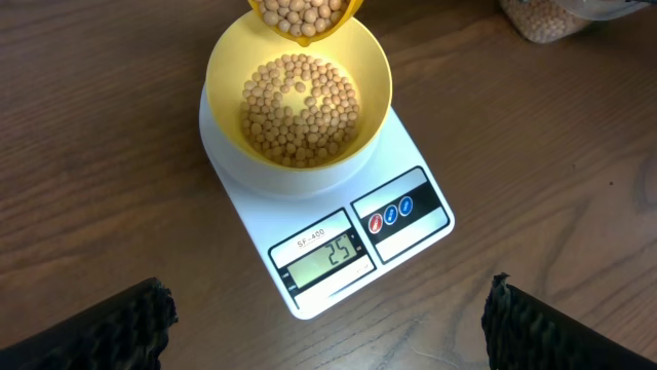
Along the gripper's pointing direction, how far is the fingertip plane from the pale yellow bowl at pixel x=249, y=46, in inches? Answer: 7.2
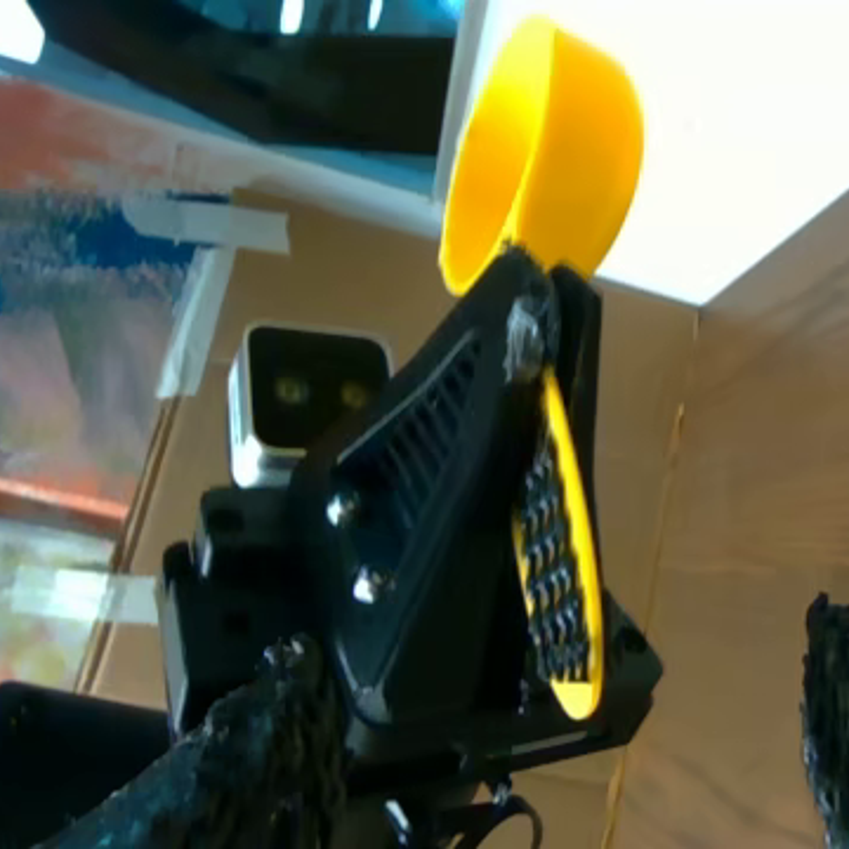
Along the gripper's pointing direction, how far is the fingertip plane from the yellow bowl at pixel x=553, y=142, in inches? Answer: 3.4
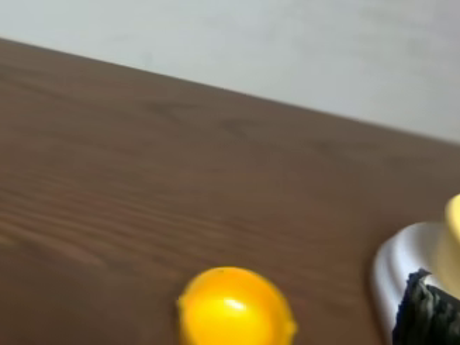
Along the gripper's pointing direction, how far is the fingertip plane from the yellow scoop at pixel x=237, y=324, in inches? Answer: 5.6
